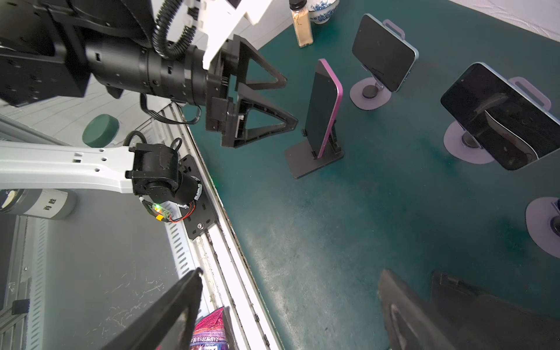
Carrying the phone stand located at (x=461, y=145) to the purple-edged phone means a horizontal move to the left in the frame.
In this shot, the vertical image direction of the black stand located at (x=304, y=162) with respect to the purple-edged phone is down.
In this shot, the vertical image direction of the phone stand located at (x=461, y=145) with respect to the purple-edged phone is down.
To line up with the black stand located at (x=304, y=162), the gripper should sidestep right.
toward the purple-edged phone, the camera-relative depth direction for the black stand located at (x=304, y=162): closer
